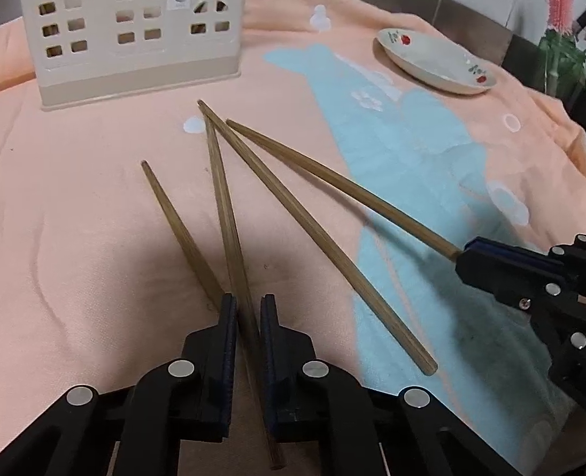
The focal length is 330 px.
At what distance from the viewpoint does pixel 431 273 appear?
0.18m

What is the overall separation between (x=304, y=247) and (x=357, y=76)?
0.851 feet

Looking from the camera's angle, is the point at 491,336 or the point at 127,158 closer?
the point at 491,336

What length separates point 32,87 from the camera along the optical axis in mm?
224

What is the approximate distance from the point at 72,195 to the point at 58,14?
0.15 metres

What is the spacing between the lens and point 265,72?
30.1 centimetres

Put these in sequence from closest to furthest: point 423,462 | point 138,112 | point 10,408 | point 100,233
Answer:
1. point 423,462
2. point 10,408
3. point 100,233
4. point 138,112

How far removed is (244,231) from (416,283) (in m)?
0.10

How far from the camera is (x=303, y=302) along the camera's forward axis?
5.99 inches

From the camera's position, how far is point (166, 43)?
22.1 centimetres

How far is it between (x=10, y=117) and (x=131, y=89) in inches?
4.63

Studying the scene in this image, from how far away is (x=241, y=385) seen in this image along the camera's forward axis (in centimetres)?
12.3

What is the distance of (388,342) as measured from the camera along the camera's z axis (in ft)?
0.48

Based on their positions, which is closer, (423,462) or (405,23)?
(423,462)

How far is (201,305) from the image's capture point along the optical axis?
0.14 metres

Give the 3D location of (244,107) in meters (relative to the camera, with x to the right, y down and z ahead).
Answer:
(-0.038, -0.105, 0.249)

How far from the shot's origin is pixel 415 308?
162 millimetres

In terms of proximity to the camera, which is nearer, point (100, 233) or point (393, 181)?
point (100, 233)

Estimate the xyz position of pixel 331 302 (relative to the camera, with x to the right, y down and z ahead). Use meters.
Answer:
(0.019, 0.031, 0.155)

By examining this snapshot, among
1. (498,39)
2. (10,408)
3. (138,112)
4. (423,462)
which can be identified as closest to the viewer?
(423,462)

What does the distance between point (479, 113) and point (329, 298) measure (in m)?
0.34

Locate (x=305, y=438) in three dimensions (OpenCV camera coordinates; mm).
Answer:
(5, 50, 71)

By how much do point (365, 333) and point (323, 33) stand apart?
41.9 cm
